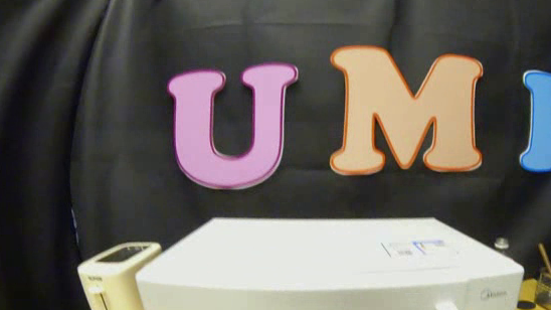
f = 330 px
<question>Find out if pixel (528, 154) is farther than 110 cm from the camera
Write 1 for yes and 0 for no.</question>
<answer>0</answer>
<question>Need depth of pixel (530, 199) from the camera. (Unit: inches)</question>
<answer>22.8</answer>
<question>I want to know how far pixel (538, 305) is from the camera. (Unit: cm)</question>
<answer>44.4</answer>
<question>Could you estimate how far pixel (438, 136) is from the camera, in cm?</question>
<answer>60.2</answer>
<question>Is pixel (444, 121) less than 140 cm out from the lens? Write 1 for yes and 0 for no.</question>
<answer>1</answer>
